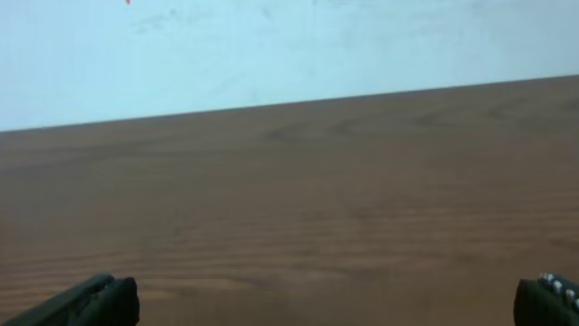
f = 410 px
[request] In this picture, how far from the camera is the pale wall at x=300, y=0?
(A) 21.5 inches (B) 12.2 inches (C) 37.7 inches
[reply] A
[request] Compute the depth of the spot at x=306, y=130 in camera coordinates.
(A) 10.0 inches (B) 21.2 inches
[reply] B
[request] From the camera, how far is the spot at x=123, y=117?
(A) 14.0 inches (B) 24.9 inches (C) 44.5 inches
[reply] B
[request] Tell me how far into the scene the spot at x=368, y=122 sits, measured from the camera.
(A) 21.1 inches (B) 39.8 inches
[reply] A
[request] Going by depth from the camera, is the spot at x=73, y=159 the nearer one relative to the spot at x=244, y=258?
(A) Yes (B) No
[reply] B
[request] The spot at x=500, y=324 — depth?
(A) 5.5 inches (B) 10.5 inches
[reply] B
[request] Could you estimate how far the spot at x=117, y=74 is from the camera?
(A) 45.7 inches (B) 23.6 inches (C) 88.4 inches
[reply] B
